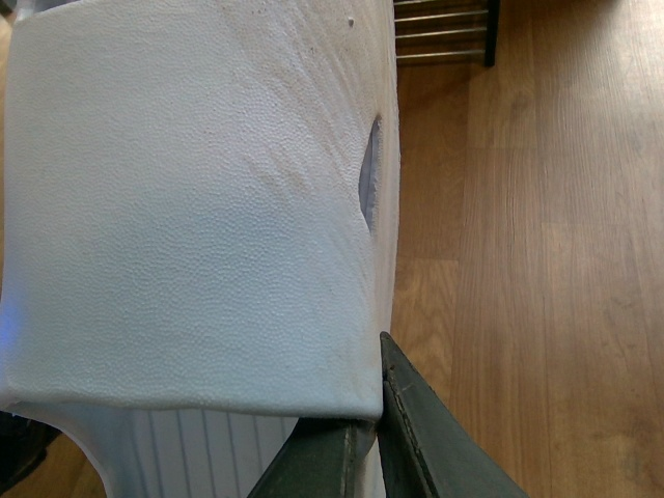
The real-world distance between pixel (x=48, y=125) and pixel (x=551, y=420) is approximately 51.9 cm.
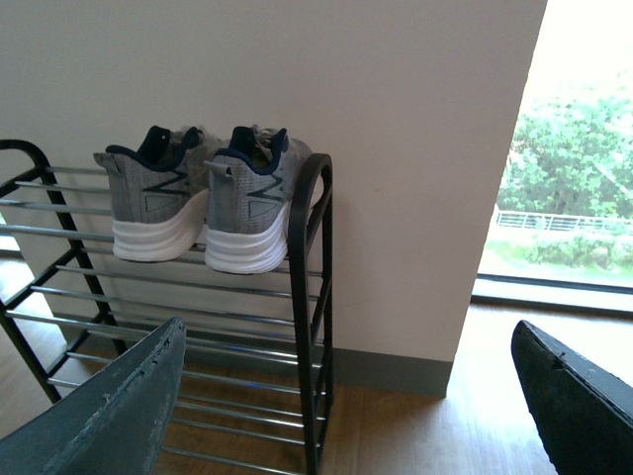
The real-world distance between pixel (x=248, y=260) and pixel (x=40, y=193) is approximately 48.6 cm.
